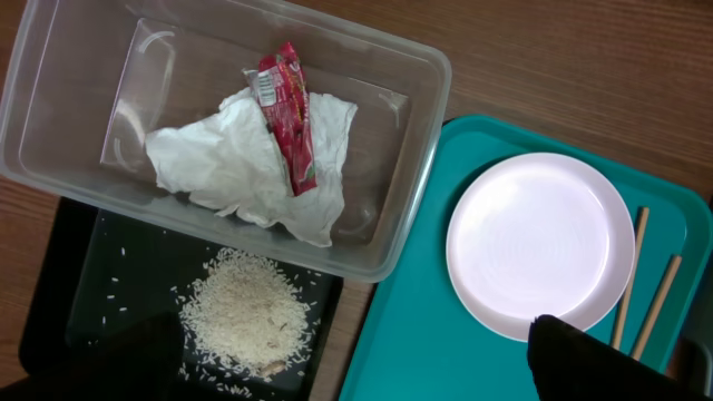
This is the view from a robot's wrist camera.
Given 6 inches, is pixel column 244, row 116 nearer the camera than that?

No

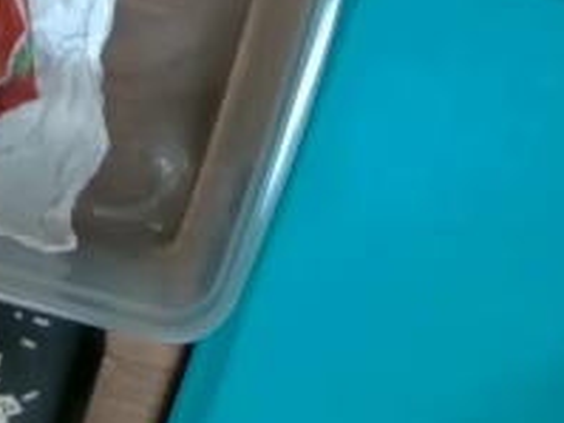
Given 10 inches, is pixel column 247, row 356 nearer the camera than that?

No

